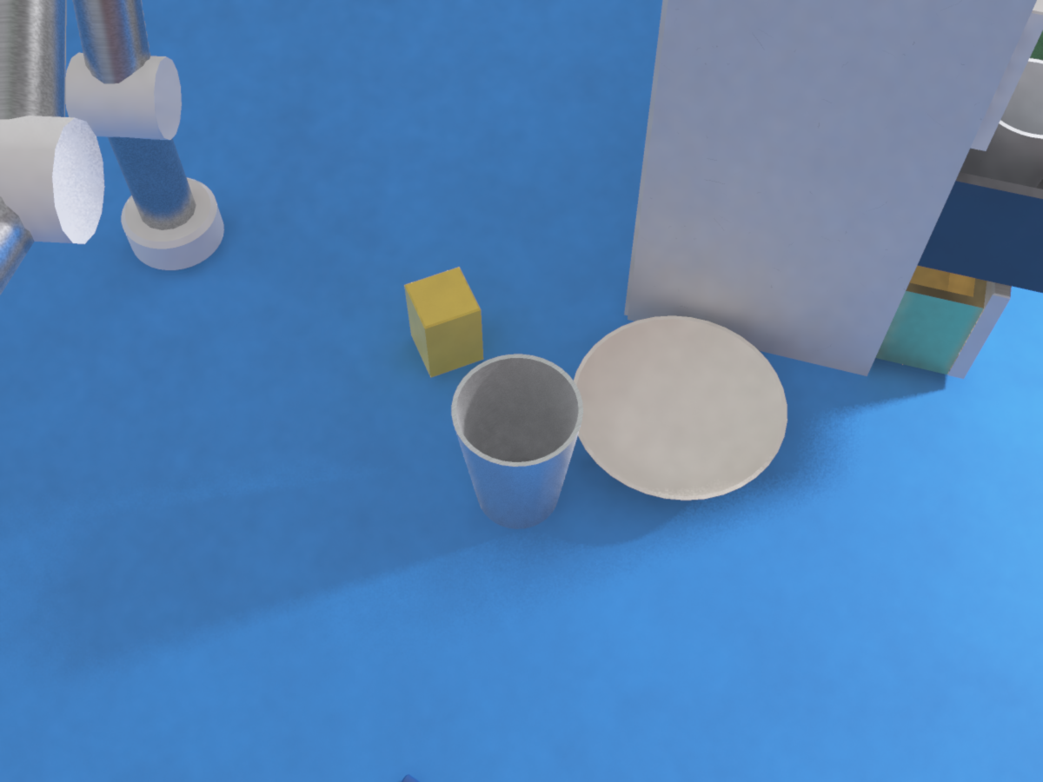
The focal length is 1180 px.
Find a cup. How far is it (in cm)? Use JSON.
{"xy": [517, 429], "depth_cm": 83.1}
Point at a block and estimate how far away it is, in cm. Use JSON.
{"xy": [445, 321], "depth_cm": 84.6}
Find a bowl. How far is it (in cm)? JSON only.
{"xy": [680, 407], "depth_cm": 87.9}
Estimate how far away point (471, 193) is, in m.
1.00
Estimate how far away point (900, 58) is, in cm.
65.4
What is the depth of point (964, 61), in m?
0.64
